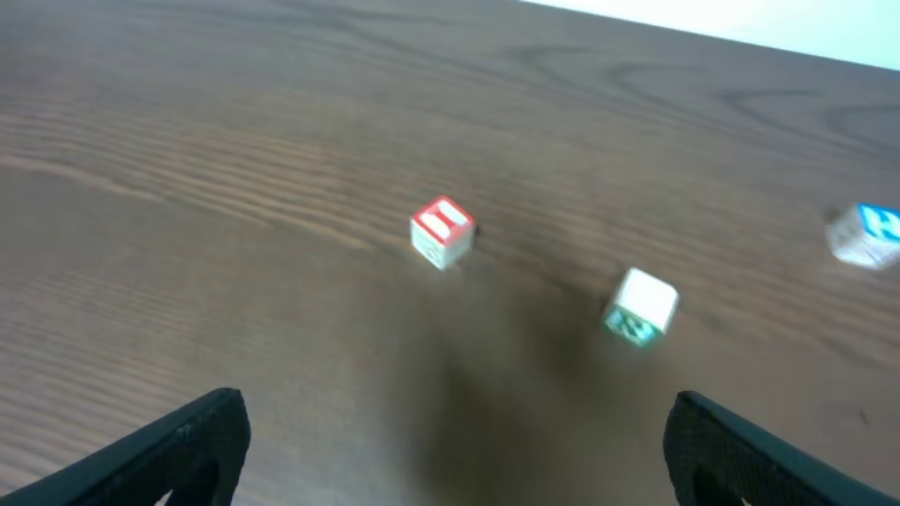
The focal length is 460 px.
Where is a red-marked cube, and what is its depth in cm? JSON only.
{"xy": [442, 224], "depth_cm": 28.8}
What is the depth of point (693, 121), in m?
0.406
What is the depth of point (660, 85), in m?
0.431
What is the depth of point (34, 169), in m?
0.328
